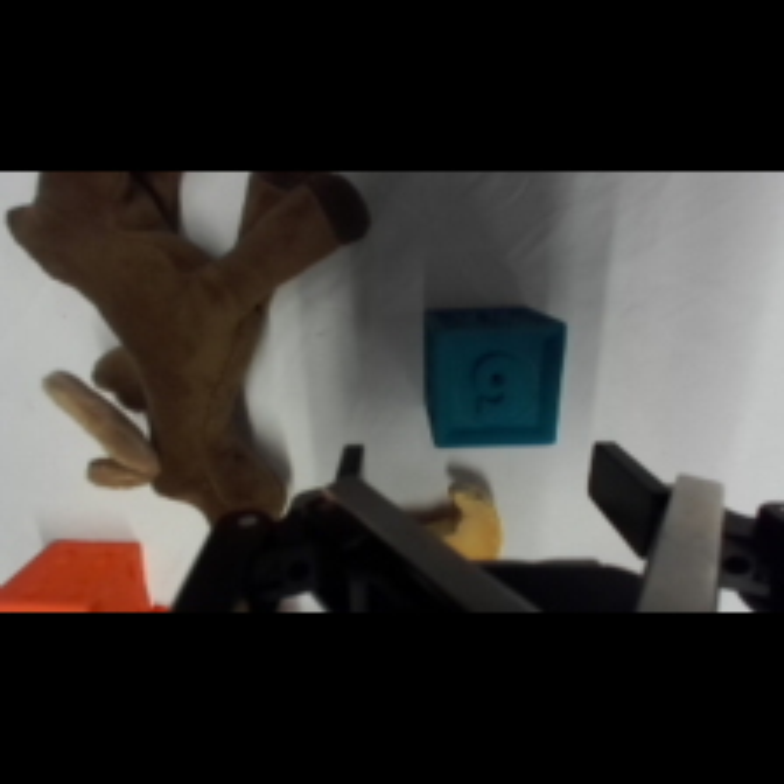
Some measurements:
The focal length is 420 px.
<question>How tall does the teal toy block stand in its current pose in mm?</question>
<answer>50 millimetres</answer>
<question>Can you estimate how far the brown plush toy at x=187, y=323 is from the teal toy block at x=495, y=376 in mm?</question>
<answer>132 millimetres</answer>
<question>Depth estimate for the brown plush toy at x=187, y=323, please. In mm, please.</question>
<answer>174 millimetres</answer>
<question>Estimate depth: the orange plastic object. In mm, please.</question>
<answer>242 millimetres</answer>
